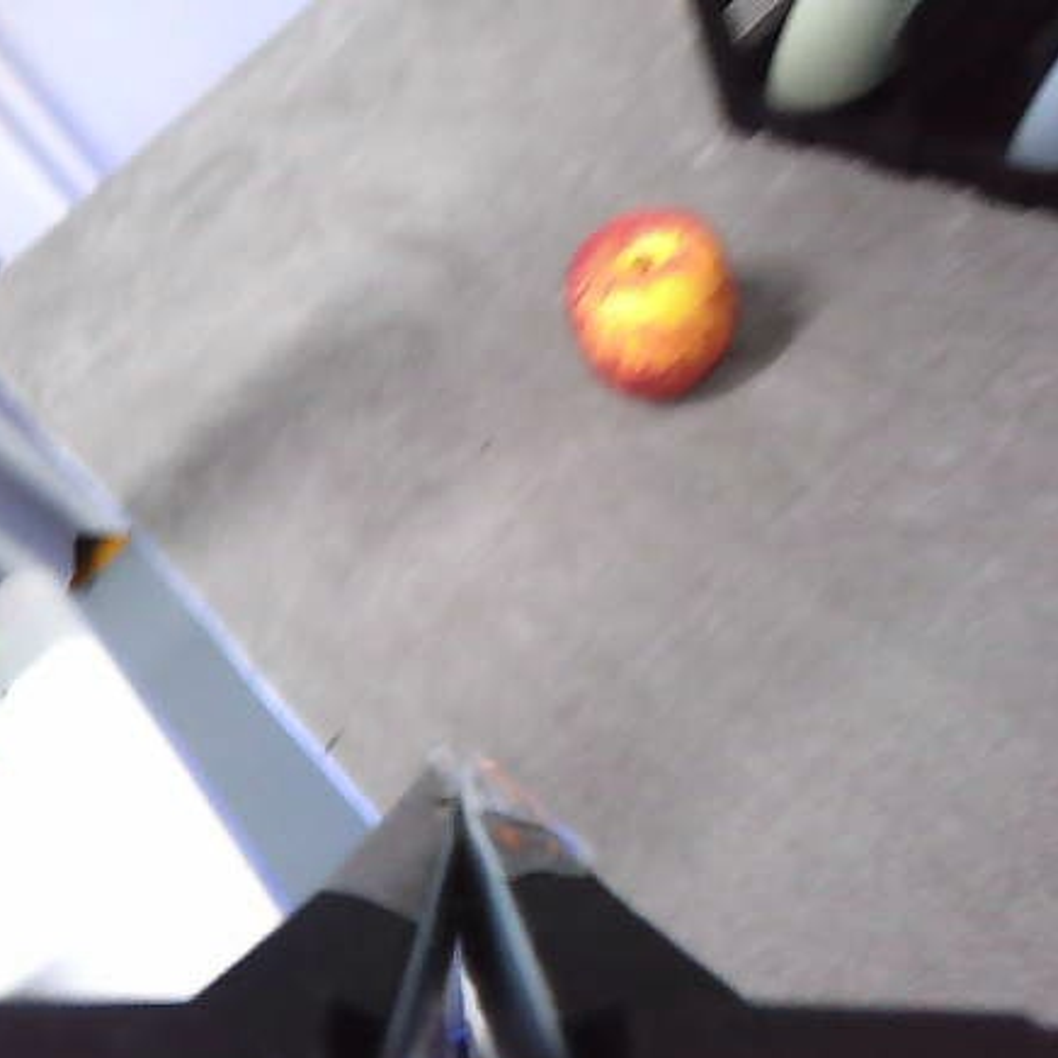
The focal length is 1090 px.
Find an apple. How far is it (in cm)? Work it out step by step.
Pixel: (656, 302)
Edge pixels: (624, 218), (683, 395)
Size in the image = √((683 − 624)² + (395 − 218)²) = 187 px
Physical size ≈ 7.8 cm
Depth = focal length × physical size ÷ size in the image = 1090 × 7.8 ÷ 187 = 45.5 cm
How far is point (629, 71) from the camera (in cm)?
62.6
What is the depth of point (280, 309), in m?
0.643
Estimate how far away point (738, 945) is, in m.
0.351
